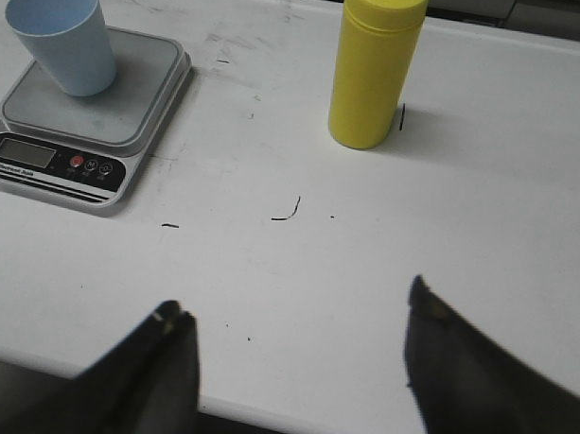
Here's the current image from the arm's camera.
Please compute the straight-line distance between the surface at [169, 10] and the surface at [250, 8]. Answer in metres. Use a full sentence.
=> In the real scene, the surface at [169, 10] and the surface at [250, 8] are separated by 0.097 metres, point to point.
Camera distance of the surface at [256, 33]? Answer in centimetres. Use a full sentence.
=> Relative to the camera, the surface at [256, 33] sits at a depth of 54.6 centimetres.
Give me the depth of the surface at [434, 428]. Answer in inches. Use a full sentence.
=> In camera coordinates, the surface at [434, 428] has a depth of 3.9 inches.
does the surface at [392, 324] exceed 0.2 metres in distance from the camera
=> Yes
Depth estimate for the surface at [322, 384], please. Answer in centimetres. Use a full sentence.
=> The surface at [322, 384] lies at roughly 36.1 centimetres from the camera.
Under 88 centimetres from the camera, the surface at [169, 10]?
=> Yes
